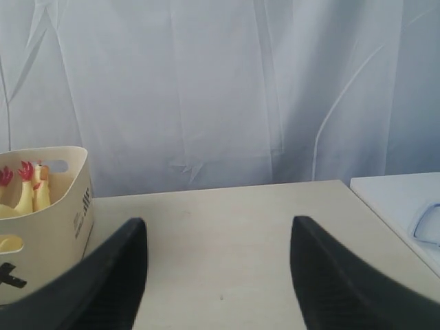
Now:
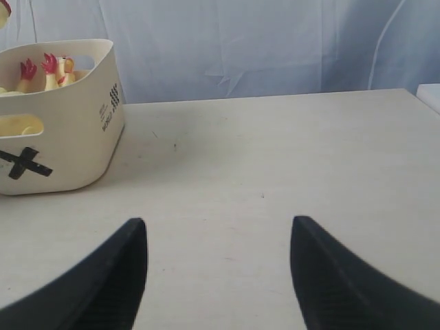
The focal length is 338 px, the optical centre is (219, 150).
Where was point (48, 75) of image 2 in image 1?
[24, 183]
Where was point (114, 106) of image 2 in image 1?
[85, 210]
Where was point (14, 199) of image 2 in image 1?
out of view
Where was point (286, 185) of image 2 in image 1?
[241, 283]
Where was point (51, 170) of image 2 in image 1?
[25, 282]
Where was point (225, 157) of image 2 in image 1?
[188, 255]
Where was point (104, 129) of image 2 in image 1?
[76, 236]
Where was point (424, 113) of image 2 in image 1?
[356, 205]
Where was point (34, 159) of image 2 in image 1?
[10, 273]
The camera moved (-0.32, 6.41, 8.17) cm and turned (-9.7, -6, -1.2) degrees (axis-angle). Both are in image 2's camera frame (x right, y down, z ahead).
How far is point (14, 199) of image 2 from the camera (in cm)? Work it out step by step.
Same point in image 1: out of view, so can't triangulate
Depth by eye ≈ 43.6 cm
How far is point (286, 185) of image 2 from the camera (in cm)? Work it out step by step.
Same point in image 1: (241, 283)
Lens distortion: small
With the camera's turn undone = (241, 283) rotated by (9.7, 6, 1.2) degrees = (273, 222)
Disparity in y = 222 − 185 = 37 px
Pixels from centre = 222 − 150 = 72 px
Depth = (focal length × move down − pixels from centre × move ahead) / disparity = (338 × 6.41 − 72 × 8.17) / 37 = (2166.58 − 588.24) / 37 = 1578.34 / 37 = 42.7 cm
